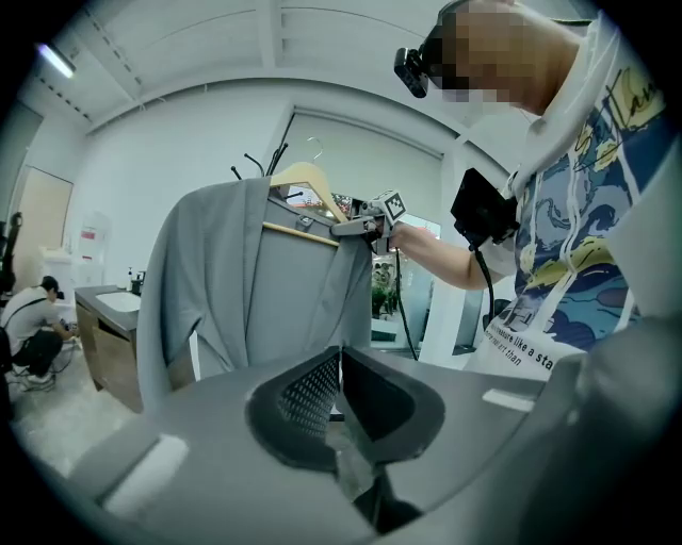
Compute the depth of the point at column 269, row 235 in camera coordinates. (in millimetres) 309 millimetres
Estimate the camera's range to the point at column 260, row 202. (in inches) 11.3 inches
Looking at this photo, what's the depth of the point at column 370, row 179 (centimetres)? 120.3 centimetres
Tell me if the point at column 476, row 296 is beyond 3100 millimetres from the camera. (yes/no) no
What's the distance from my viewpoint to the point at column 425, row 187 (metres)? 1.294 metres
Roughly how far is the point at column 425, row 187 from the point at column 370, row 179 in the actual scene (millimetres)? 552 millimetres
